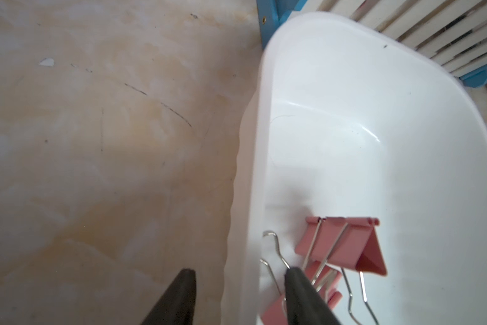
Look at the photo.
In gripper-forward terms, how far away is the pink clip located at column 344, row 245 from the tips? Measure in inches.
0.7 inches
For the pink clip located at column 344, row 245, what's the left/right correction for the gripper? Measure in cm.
Right by 5.7 centimetres
